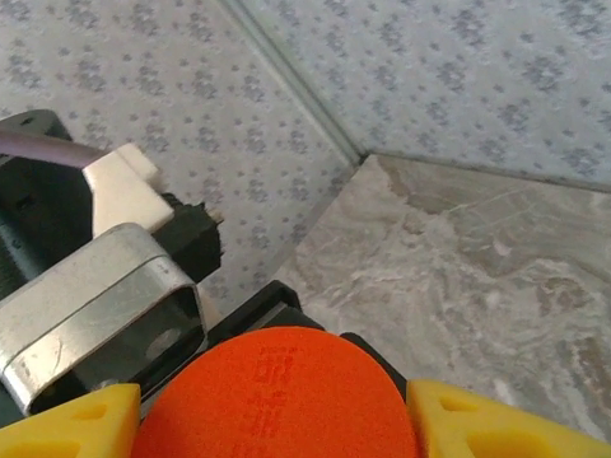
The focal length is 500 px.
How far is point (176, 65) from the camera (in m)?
0.77
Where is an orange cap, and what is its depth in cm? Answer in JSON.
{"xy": [284, 428], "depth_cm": 8.2}
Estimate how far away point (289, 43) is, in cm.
79.7
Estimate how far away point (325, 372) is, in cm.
8.9
